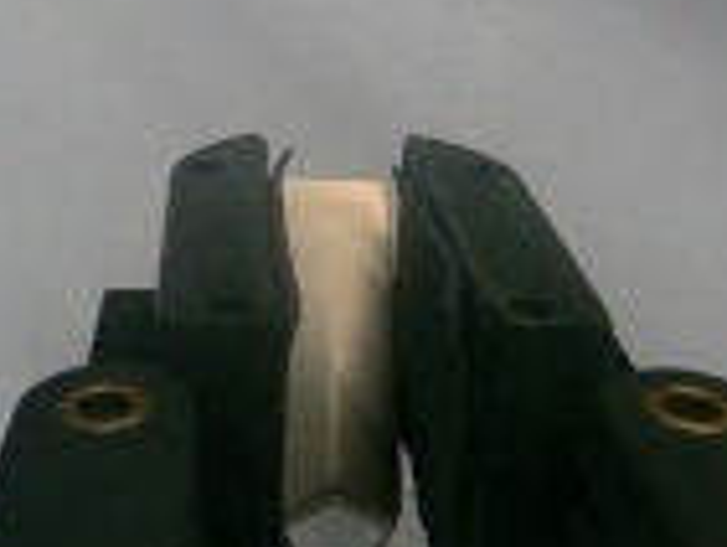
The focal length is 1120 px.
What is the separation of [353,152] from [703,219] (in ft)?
0.149

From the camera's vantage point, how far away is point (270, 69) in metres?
0.156

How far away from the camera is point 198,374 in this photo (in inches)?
2.98

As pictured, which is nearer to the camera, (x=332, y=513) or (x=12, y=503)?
(x=12, y=503)

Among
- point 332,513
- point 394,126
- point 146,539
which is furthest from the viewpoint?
point 394,126

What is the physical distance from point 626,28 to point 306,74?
4.6cm

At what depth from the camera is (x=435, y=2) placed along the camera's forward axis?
16.4 cm

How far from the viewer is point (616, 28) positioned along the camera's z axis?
163 millimetres

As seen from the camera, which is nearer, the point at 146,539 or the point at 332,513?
the point at 146,539

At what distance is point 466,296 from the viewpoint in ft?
0.256

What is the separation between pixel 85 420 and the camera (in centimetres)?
6.8

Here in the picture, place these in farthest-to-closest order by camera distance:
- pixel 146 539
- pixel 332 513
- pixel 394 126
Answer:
pixel 394 126, pixel 332 513, pixel 146 539

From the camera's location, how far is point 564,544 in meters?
0.077

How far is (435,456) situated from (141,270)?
0.067m

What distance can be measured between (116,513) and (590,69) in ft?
0.381

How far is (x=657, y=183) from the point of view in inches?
5.90

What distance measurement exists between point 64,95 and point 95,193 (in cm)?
1.8

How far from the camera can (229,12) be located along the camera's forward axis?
161 millimetres

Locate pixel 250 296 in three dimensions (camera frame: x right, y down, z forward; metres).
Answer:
(-0.008, 0.002, 0.076)

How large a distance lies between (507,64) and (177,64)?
0.046m

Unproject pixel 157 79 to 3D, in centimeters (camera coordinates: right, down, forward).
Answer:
(-2.9, -2.7, 15.5)

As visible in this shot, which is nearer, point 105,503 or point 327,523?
point 105,503

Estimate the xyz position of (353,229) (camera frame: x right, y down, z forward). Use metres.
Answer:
(-0.001, -0.004, 0.096)
